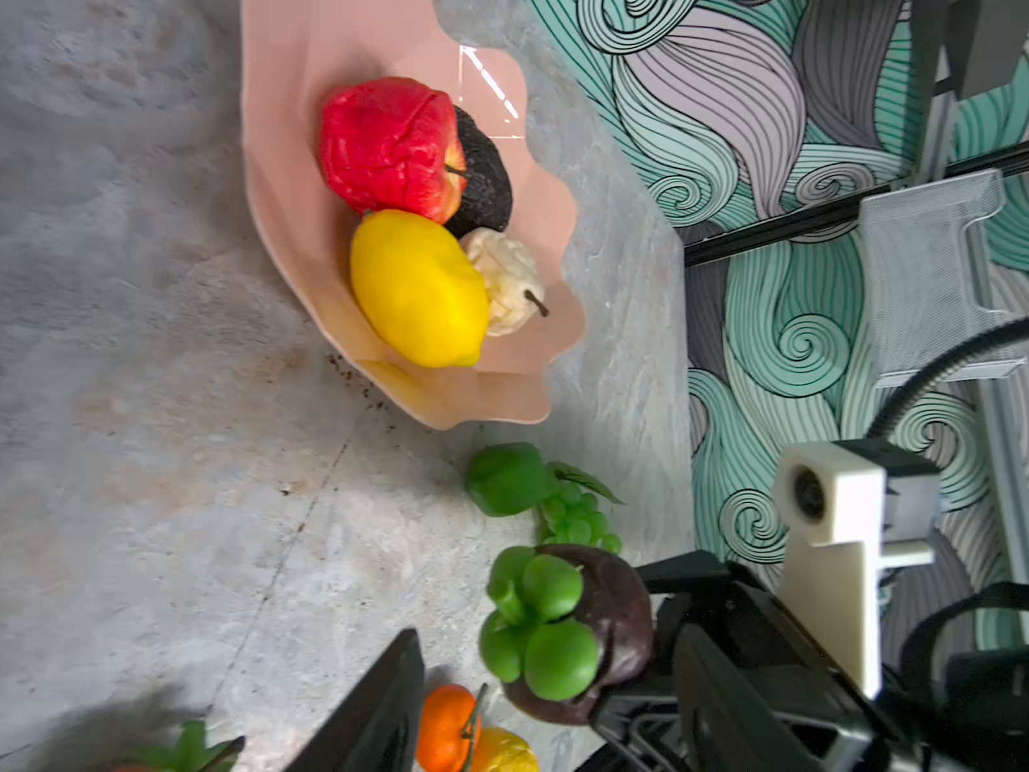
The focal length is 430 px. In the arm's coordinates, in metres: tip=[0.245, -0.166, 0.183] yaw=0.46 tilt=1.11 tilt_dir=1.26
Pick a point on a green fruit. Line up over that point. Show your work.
Green fruit: at (560, 655)
Going straight down, the gripper lands at: (220, 576)
Error right in the picture: about 0.037 m
Error up in the picture: about -0.013 m
Picture right, in the arm's axes = (cos(yaw), sin(yaw)) = (cos(0.46), sin(0.46)) = (0.896, 0.444)
Picture up, in the arm's axes = (-sin(yaw), cos(yaw)) = (-0.444, 0.896)
Move = error right * picture right + error up * picture up = 0.037 * (0.896, 0.444) + (-0.013) * (-0.444, 0.896) = (0.039, 0.005) m
Target = tip + move = (0.245, -0.166) + (0.039, 0.005) = (0.284, -0.161) m
Length of the move = sqrt(0.039^2 + 0.005^2) = 0.039 m
Lined up before moving (within 0.02 m)? 0.039 >= 0.02, so no
